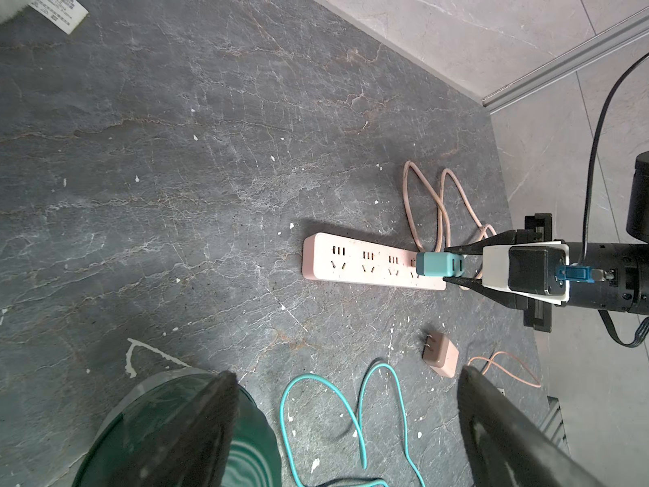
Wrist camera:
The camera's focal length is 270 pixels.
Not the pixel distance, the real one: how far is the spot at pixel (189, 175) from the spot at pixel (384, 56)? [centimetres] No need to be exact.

37

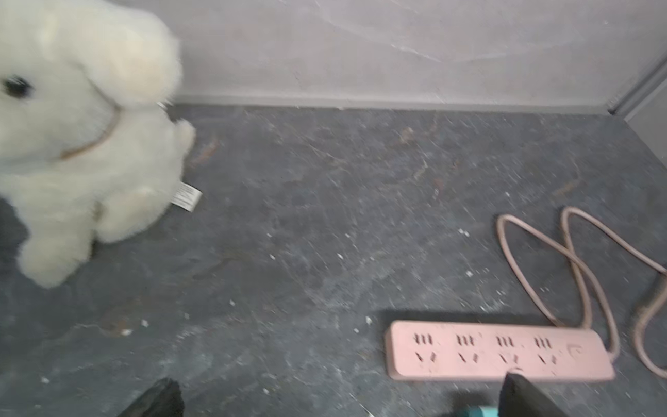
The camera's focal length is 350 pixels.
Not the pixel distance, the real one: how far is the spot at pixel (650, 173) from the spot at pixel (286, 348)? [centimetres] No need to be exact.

67

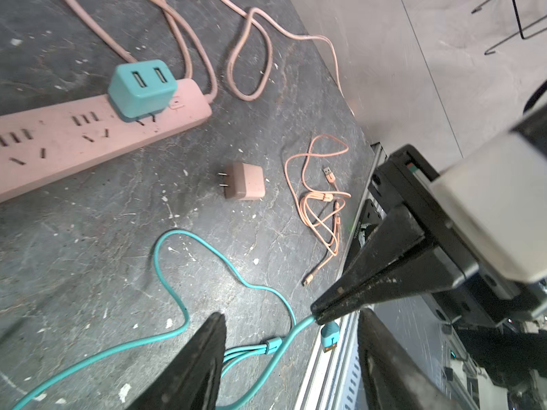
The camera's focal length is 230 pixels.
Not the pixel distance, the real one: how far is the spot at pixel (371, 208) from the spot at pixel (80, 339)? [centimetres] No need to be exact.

52

